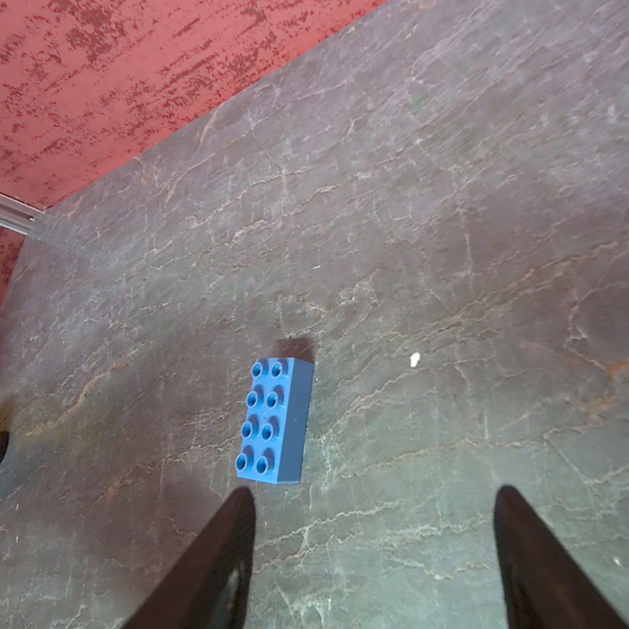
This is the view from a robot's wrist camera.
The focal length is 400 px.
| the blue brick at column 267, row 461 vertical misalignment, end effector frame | 0.090 meters down |
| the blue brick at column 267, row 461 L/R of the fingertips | left |
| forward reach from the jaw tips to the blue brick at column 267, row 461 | 0.092 meters |
